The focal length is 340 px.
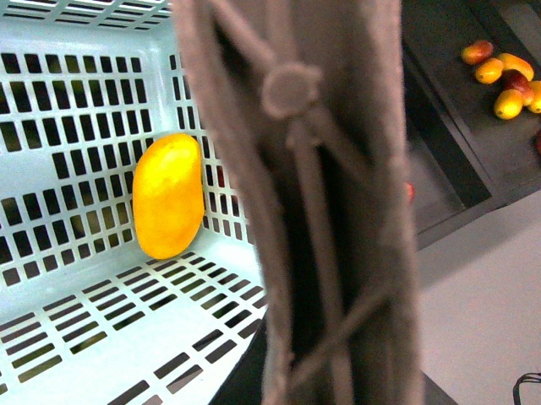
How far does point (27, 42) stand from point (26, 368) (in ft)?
0.76

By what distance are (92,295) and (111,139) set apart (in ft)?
0.45

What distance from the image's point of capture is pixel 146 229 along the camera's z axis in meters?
0.30

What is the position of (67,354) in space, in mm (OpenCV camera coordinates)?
(-140, 102, 230)

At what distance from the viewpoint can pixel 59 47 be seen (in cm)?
26.1

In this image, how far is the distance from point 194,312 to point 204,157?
5.35 inches

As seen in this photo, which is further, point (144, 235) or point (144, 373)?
point (144, 235)

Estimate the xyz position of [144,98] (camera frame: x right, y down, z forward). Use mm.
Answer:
(-116, -101, 312)

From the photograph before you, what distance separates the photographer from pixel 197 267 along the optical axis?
30.7 centimetres

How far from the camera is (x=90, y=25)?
0.834 feet

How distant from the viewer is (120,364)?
222 mm

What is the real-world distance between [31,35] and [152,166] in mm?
126

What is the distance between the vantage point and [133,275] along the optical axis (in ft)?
1.00

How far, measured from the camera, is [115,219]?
1.007ft

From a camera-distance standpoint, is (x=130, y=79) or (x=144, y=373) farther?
(x=130, y=79)

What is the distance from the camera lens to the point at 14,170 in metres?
0.26

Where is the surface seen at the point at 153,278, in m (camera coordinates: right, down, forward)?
(-0.104, 0.064, 0.298)

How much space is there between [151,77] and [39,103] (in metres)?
0.10

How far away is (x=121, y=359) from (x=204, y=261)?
0.11 meters

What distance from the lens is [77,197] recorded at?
0.935ft
